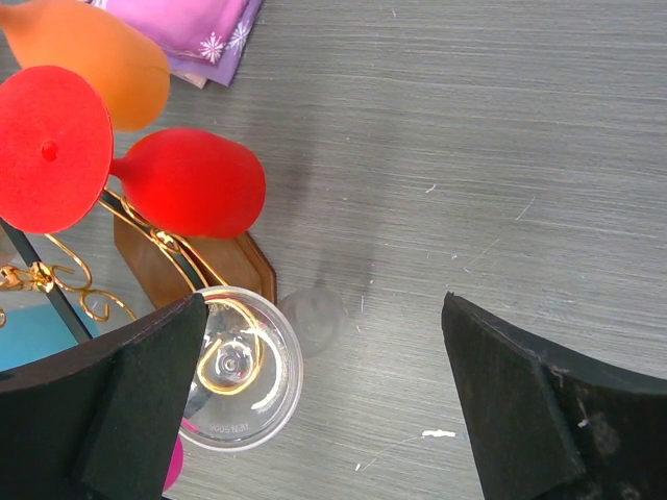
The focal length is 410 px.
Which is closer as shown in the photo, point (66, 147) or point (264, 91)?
point (66, 147)

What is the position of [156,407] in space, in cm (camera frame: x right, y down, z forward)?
(-4.6, 4.1, 10.9)

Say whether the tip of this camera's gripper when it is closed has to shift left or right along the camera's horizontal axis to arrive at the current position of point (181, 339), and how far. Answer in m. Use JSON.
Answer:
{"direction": "left", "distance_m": 0.044}

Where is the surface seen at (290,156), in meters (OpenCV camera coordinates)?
(-0.041, -0.107, 0.446)

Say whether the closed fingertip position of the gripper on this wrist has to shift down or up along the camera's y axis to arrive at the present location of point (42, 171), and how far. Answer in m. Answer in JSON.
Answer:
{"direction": "up", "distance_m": 0.056}

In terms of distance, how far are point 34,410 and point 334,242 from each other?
0.376m

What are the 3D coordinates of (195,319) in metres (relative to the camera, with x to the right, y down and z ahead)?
(-0.046, 0.022, 0.140)

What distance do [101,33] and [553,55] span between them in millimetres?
395

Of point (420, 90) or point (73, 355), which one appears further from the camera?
point (420, 90)

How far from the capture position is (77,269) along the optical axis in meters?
0.499

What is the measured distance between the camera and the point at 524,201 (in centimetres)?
39.7

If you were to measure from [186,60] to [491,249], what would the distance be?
0.379 meters

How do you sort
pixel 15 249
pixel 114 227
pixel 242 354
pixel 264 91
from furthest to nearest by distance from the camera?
pixel 114 227, pixel 264 91, pixel 15 249, pixel 242 354

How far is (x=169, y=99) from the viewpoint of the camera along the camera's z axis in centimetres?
47.6

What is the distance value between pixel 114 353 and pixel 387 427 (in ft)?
1.255

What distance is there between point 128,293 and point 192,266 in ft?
0.327

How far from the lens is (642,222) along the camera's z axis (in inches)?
14.81

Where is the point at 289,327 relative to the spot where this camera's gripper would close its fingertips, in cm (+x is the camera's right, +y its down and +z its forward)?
(-1.4, 1.3, 2.3)

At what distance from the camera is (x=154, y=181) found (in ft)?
0.795

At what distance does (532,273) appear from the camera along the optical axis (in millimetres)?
395

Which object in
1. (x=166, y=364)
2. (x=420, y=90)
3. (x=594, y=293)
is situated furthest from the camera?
(x=420, y=90)

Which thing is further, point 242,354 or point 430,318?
point 430,318

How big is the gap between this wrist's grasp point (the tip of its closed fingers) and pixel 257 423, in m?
0.065

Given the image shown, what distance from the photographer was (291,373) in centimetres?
17.2

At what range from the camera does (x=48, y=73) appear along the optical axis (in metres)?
0.179

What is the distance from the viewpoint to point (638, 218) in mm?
377

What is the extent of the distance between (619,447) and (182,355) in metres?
0.112
